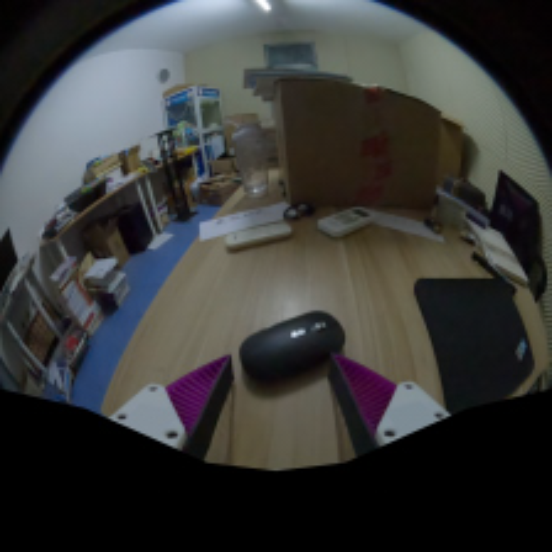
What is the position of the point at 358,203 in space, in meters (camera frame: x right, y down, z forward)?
(0.195, -0.172, 0.467)

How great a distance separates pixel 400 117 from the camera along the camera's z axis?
0.313 metres

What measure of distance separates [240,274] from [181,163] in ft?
9.461

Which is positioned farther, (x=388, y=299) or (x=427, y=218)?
(x=427, y=218)

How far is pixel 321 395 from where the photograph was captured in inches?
6.69

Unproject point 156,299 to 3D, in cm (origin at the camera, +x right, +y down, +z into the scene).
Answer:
(-17.8, 3.6, 28.4)

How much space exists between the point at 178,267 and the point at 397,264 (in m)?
0.361

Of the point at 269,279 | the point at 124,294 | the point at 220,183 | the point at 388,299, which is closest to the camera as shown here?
the point at 388,299

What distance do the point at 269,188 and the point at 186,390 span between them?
2.052 feet

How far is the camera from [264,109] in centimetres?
275.6

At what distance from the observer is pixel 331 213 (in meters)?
0.452

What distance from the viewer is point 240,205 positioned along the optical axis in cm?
53.2

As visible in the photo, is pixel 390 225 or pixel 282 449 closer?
pixel 282 449

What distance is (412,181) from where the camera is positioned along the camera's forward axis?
0.414 metres

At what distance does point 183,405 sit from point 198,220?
2.475 meters

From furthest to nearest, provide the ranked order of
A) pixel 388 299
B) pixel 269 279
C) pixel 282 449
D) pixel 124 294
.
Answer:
1. pixel 124 294
2. pixel 269 279
3. pixel 388 299
4. pixel 282 449

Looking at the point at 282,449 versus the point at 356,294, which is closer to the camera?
the point at 282,449

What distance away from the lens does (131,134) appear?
6.001ft

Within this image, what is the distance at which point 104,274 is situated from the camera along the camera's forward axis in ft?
3.652

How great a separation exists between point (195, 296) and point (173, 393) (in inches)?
7.70

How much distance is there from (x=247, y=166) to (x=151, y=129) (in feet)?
9.942

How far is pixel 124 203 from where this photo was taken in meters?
1.989

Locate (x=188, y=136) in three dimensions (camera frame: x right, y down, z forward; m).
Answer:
(-1.297, -2.047, 2.493)
